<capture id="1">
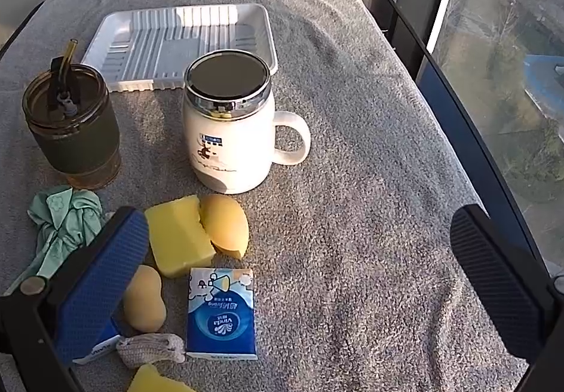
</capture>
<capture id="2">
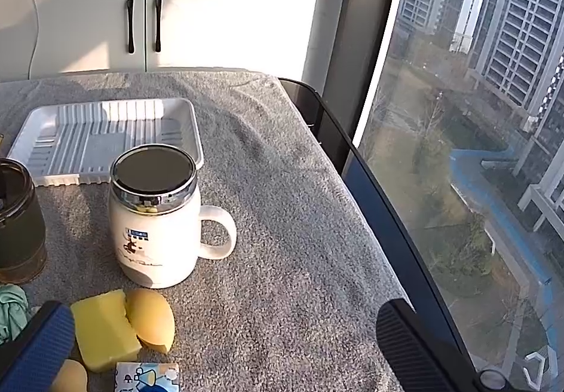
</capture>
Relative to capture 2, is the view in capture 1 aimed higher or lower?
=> lower
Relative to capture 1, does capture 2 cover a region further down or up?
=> up
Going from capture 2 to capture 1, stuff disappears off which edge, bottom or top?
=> top
